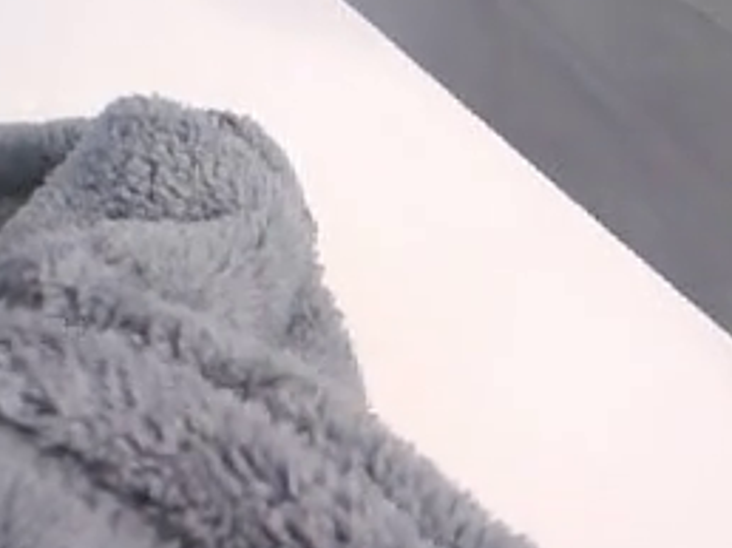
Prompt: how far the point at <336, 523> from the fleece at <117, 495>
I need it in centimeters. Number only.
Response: 2.1

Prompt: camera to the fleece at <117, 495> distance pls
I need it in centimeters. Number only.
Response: 13.2

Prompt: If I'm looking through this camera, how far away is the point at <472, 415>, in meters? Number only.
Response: 0.306

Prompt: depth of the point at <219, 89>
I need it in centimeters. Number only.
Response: 35.9

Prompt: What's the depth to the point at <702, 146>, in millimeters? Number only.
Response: 807

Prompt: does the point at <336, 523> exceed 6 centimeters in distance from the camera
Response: Yep.

